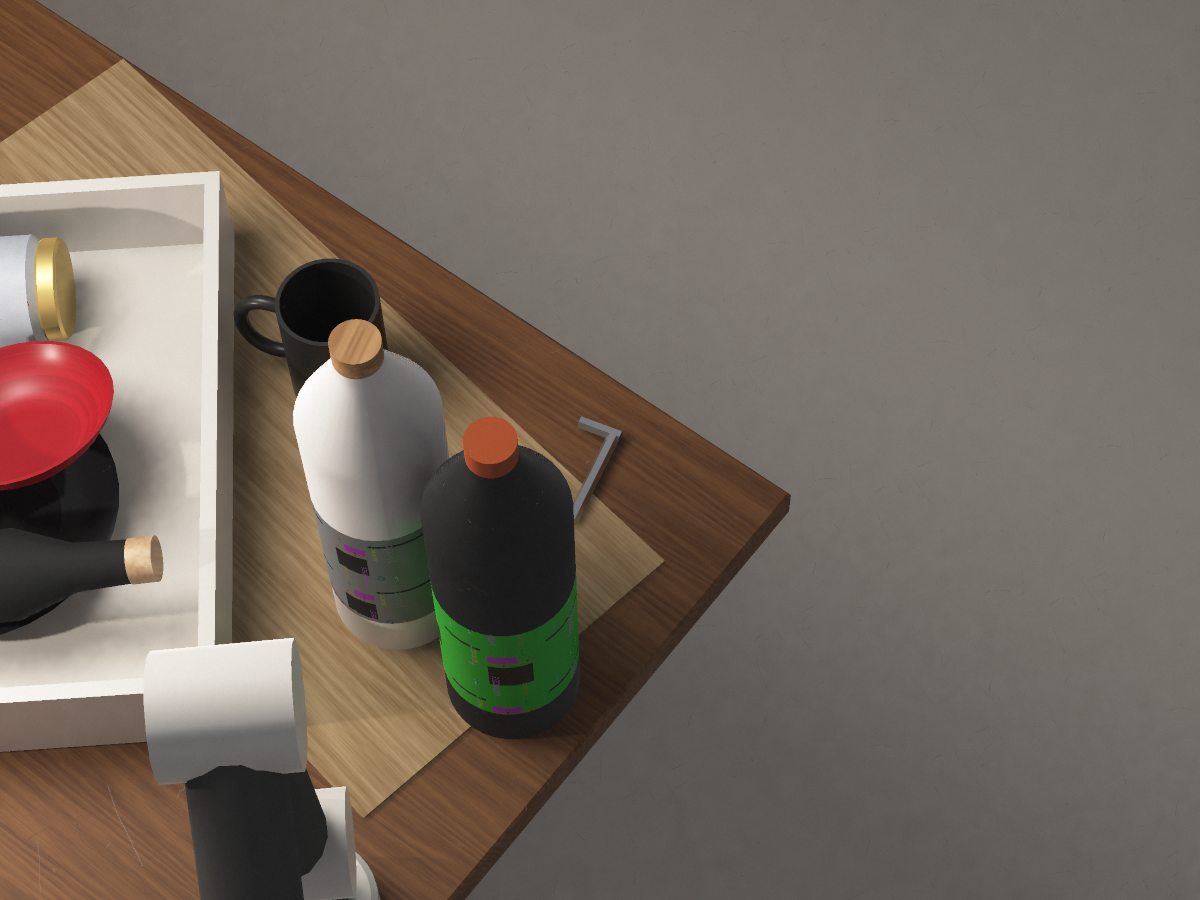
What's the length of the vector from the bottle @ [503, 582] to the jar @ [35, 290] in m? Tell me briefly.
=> 0.48 m or so.
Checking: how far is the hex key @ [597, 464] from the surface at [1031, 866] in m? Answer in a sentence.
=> It's about 0.96 m.
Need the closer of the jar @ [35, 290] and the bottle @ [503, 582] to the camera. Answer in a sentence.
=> That would be the bottle.
